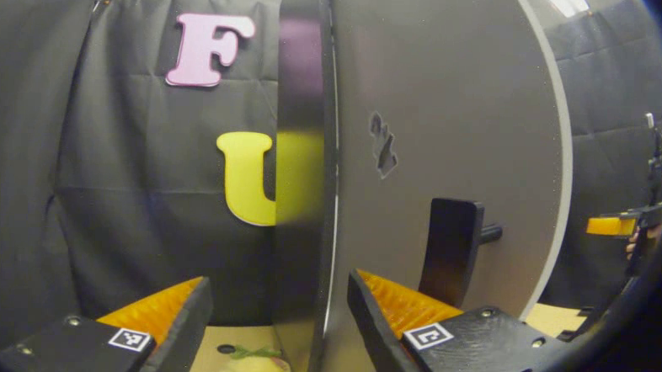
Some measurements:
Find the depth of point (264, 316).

~85.3 cm

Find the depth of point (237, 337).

~76.6 cm

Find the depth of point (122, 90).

~61.5 cm

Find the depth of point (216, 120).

~76.4 cm

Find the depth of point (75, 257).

~52.2 cm

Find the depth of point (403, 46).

~21.9 cm

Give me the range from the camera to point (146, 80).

~65.8 cm

